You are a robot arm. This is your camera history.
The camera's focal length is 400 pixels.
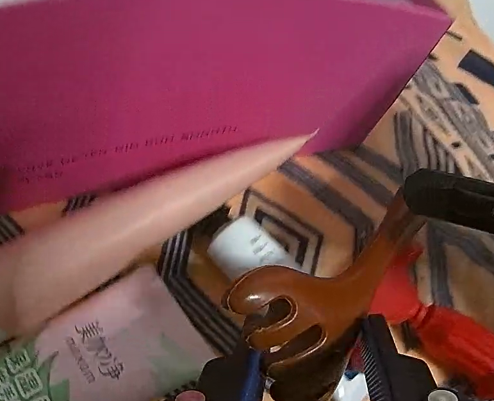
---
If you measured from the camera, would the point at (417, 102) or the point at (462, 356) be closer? The point at (462, 356)
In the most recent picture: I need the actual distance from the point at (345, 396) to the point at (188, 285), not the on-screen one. Approximately 79 mm
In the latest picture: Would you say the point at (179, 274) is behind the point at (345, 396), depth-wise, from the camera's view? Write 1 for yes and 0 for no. 1
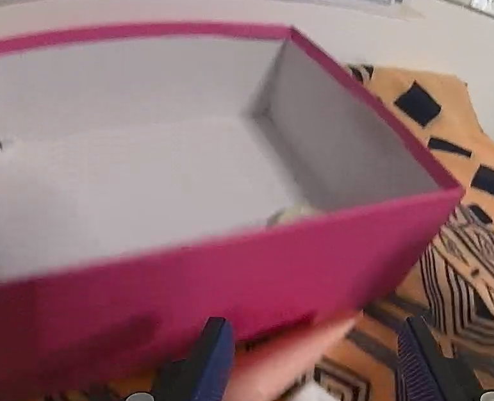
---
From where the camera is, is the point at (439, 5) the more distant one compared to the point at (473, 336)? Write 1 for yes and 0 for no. 1
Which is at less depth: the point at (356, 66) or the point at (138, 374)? The point at (138, 374)
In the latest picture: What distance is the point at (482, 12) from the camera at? Approximately 442 mm
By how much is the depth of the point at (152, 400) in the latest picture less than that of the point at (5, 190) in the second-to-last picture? 71 mm
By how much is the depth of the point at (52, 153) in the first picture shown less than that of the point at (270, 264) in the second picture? 24 mm
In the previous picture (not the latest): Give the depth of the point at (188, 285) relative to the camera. Approximately 162 mm
